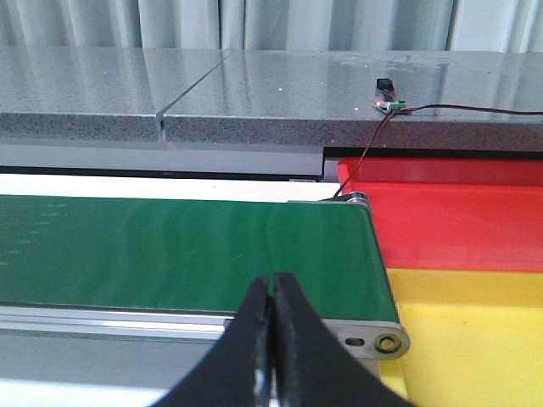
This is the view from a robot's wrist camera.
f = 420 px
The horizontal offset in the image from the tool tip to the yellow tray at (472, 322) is 16.4 cm to the right.
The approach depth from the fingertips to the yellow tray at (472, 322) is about 19.2 cm.
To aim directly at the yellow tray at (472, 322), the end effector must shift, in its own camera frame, down.
